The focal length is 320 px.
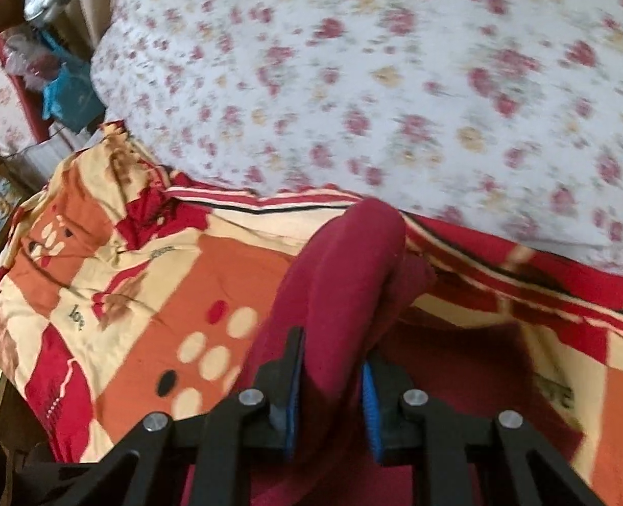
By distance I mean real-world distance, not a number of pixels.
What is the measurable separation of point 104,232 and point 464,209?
1.879ft

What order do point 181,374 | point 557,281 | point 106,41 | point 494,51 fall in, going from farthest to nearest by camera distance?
1. point 106,41
2. point 181,374
3. point 557,281
4. point 494,51

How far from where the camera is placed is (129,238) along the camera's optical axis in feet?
1.602

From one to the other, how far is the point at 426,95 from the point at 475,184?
3.76 inches

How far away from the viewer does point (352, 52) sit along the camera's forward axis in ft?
0.886

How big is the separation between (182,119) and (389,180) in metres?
0.364

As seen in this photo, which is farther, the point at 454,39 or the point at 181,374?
the point at 181,374

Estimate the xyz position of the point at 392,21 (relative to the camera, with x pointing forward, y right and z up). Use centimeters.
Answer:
(23.2, 7.5, 22.3)

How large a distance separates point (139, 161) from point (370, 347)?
0.615m

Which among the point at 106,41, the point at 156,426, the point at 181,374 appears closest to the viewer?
the point at 156,426

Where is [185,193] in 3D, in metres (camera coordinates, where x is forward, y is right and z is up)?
(0.477, -0.207, 0.097)

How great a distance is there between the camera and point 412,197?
0.303 m

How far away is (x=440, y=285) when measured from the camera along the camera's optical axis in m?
0.282

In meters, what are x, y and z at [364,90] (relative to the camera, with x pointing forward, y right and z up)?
(0.283, 0.052, 0.164)

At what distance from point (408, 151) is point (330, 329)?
0.241 meters

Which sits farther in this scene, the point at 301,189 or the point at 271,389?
the point at 301,189

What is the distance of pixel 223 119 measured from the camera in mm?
408

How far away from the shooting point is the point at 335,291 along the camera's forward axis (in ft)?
0.336

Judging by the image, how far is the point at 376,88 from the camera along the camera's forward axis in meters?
0.275

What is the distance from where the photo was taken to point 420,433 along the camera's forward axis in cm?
6.6

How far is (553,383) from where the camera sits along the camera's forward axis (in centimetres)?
18.2

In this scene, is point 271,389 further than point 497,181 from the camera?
No

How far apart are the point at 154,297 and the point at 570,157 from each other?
0.493 meters
